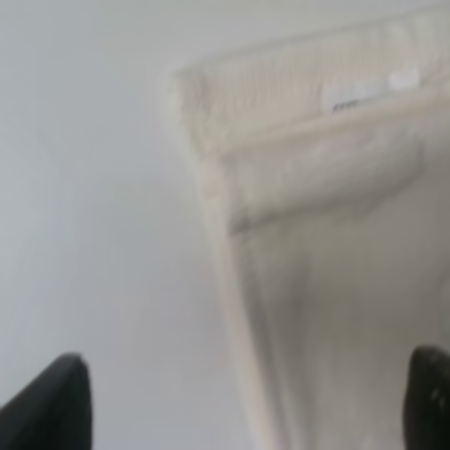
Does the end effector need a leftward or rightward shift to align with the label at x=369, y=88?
That's right.
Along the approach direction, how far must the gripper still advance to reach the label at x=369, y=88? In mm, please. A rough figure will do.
Around 69 mm to go.
